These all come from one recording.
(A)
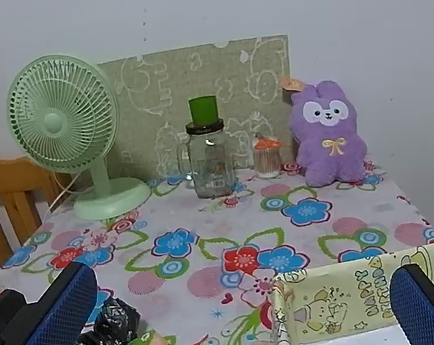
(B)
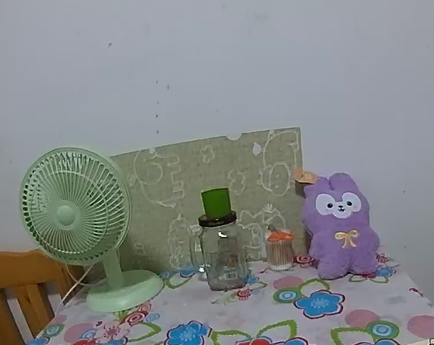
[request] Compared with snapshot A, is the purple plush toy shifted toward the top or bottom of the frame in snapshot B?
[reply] bottom
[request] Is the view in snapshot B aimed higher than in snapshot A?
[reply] yes
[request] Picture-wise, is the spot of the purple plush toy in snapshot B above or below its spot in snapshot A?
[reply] below
